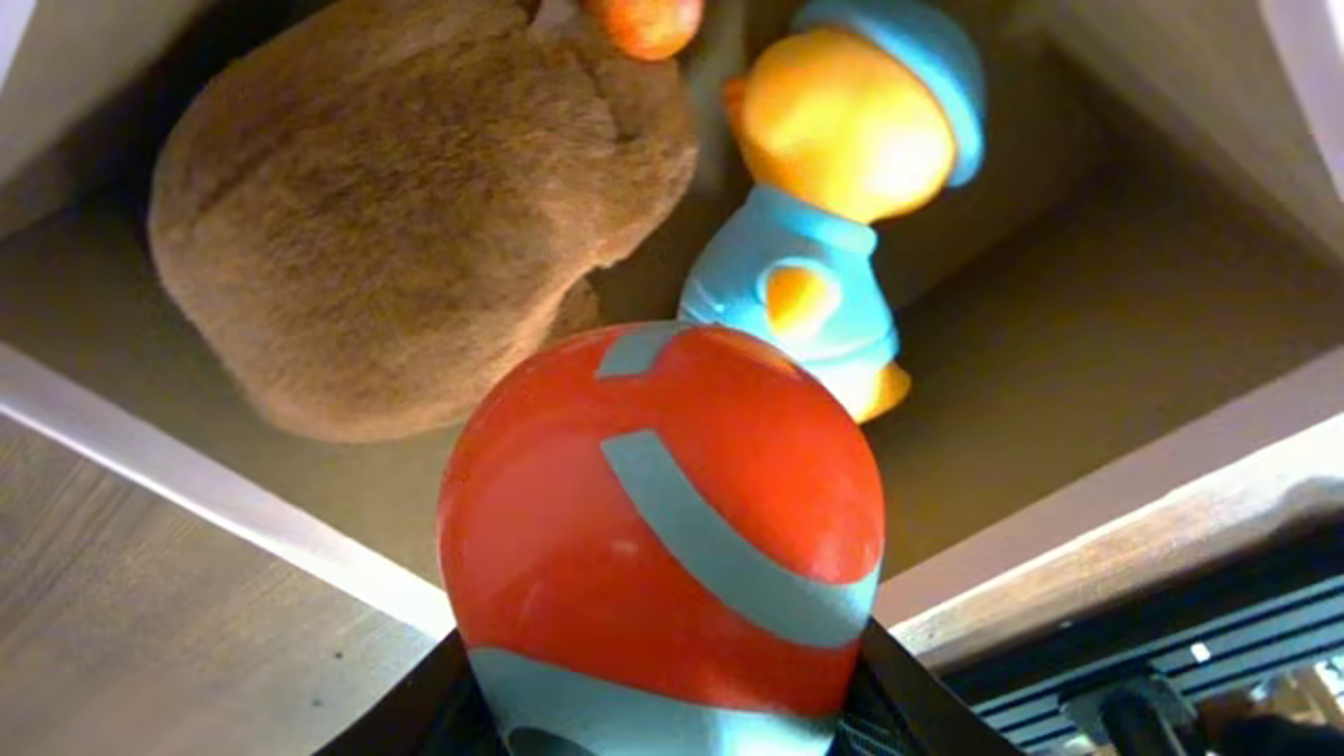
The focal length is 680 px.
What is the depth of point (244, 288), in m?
0.125
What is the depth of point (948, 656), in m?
0.331
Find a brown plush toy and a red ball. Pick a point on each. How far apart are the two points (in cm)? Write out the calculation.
Brown plush toy: pixel (431, 158), depth ≈ 11.9 cm
Red ball: pixel (660, 505), depth ≈ 6.6 cm
Gap across the image ≈ 6.6 cm
Depth gap = 11.9 − 6.6 = 5.3 cm
Distance = √(gap across the image² + depth gap²) = √(6.6² + 5.3²) = 8.5 cm
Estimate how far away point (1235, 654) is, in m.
0.293
